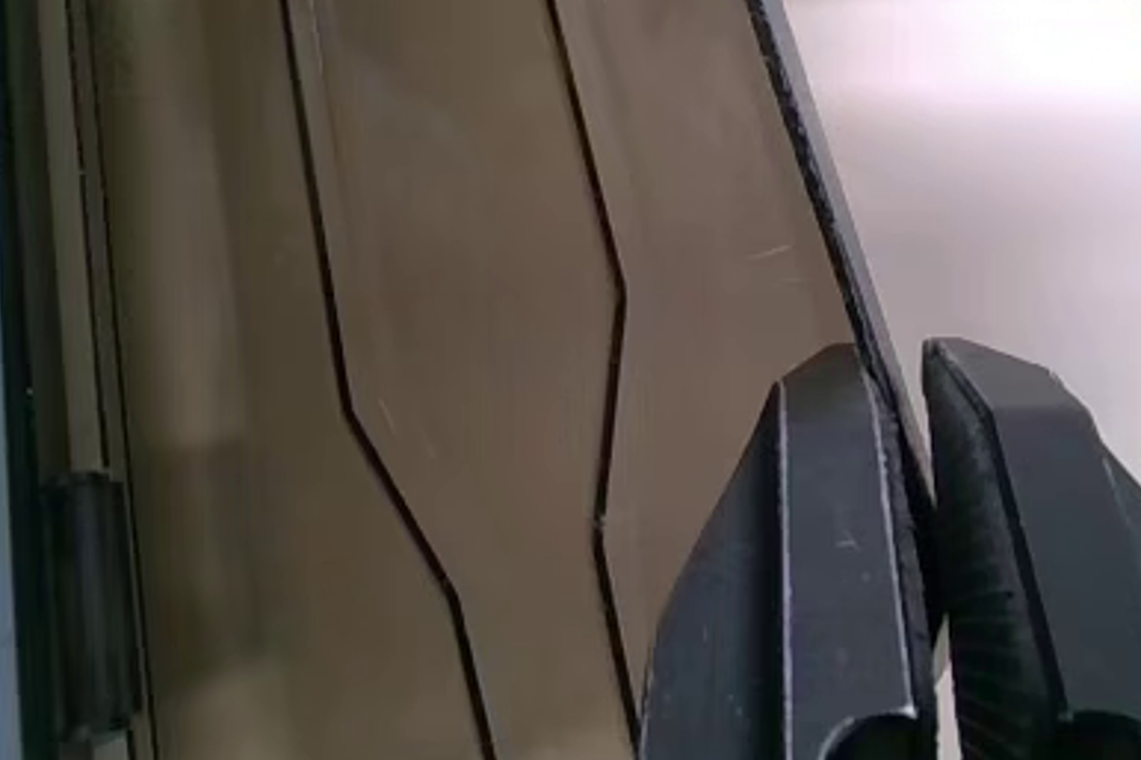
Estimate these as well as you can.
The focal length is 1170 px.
Judging from the image, the small hinge at (87, 516) is about 1.2 in long.
